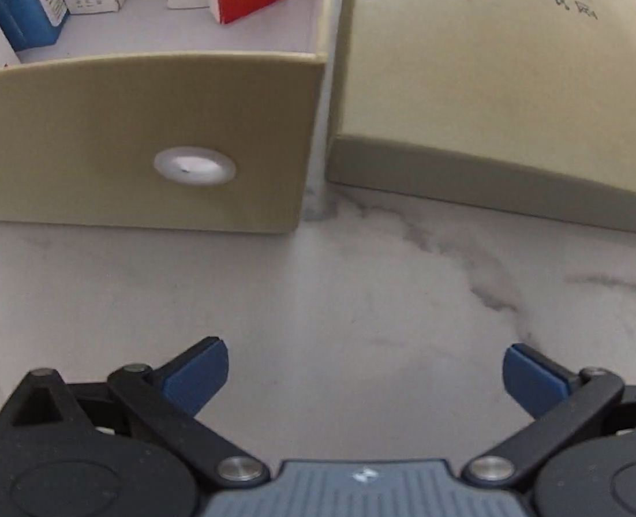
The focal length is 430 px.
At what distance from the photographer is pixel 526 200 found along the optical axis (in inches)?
7.28

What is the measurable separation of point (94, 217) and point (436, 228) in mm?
148

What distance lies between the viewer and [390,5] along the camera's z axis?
171 millimetres

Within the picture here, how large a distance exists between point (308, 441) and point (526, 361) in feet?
0.298

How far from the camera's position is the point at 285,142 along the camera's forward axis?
0.344 feet

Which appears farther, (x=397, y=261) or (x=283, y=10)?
(x=283, y=10)

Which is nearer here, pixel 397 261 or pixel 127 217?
pixel 127 217

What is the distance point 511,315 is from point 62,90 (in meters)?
0.192

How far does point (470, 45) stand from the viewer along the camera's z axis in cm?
17.1

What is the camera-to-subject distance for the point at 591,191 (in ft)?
0.558

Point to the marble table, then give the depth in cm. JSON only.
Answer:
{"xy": [362, 302], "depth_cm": 17.8}

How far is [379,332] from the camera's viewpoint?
0.176 meters

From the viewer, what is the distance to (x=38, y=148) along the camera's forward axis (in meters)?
0.103

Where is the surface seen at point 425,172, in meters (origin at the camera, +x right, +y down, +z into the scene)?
(0.044, -0.035, 0.171)

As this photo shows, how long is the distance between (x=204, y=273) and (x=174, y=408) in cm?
9.8

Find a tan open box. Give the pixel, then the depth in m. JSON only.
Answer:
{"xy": [103, 146], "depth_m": 0.104}

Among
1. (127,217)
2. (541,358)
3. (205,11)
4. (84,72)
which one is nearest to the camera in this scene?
(84,72)

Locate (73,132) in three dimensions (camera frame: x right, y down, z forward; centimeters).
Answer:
(-6.6, -3.2, 9.7)

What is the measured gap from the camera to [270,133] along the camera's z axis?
101 millimetres
